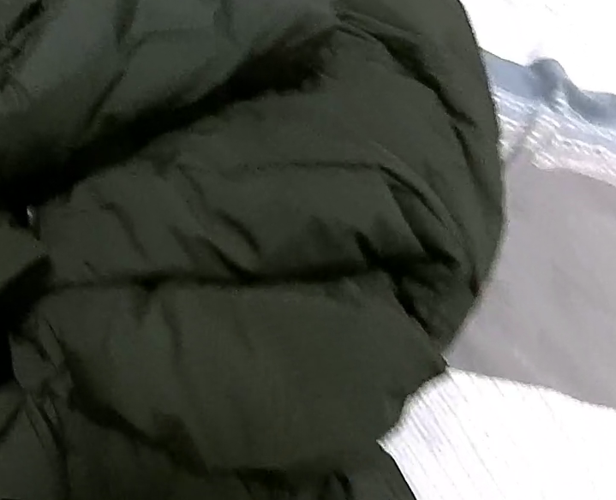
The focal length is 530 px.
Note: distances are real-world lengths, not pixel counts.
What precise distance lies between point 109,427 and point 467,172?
0.175m

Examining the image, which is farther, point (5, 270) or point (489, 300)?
point (489, 300)

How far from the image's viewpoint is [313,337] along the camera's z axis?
6.51 inches

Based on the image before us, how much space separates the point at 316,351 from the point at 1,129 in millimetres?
119

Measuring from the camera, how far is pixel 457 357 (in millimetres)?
241

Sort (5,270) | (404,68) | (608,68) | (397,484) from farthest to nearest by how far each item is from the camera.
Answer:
(608,68), (404,68), (397,484), (5,270)

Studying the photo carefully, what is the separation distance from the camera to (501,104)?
0.341 metres

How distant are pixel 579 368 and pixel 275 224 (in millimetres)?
179

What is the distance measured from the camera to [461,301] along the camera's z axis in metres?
0.199

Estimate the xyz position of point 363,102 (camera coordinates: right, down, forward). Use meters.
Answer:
(0.024, -0.061, 0.211)

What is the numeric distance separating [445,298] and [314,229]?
0.189 feet

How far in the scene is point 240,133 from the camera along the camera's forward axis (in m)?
0.199

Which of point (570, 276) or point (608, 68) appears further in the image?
point (608, 68)

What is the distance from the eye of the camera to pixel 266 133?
0.199 metres

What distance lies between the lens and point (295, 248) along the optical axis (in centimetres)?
17.8

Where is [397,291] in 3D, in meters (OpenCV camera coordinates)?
(0.033, 0.014, 0.193)

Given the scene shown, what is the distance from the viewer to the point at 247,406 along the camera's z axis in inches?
6.23

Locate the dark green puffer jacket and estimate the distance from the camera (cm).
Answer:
[98,194], 18.3 cm
